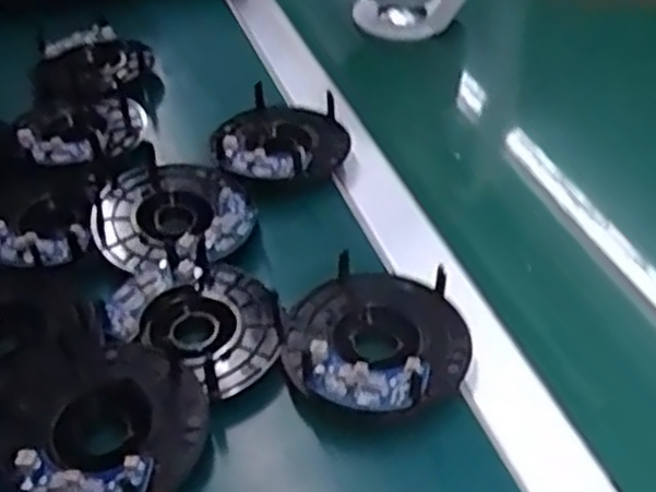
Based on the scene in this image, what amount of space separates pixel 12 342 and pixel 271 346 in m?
0.15

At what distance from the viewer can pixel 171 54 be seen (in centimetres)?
76.1

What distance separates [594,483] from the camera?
547 millimetres

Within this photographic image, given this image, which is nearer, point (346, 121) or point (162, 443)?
point (162, 443)

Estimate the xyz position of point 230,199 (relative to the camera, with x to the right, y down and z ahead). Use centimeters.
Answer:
(-6.4, -3.1, 55.4)

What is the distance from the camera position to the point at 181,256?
51.5 cm

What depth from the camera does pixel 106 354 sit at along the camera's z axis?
18.25 inches

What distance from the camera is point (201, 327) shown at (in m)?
0.49

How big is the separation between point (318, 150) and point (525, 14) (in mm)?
654

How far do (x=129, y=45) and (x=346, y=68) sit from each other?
0.23m

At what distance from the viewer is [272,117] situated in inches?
25.18

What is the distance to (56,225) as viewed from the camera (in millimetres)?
546

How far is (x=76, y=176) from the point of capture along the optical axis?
58.9 cm

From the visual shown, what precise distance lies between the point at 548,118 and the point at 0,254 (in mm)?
877

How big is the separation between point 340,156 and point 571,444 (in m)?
0.25

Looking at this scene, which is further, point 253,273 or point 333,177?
point 333,177

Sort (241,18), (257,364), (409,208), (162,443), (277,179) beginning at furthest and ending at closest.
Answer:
(241,18) > (409,208) > (277,179) > (257,364) > (162,443)

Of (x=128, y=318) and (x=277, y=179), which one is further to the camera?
(x=277, y=179)

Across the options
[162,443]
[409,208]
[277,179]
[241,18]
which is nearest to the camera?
[162,443]

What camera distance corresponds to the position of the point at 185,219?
1.814ft

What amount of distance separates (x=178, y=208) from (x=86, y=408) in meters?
0.17

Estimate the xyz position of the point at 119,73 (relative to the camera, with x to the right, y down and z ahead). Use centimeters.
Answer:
(-17.4, -14.4, 70.4)

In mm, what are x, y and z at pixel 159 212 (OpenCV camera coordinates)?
(-111, -22, 559)
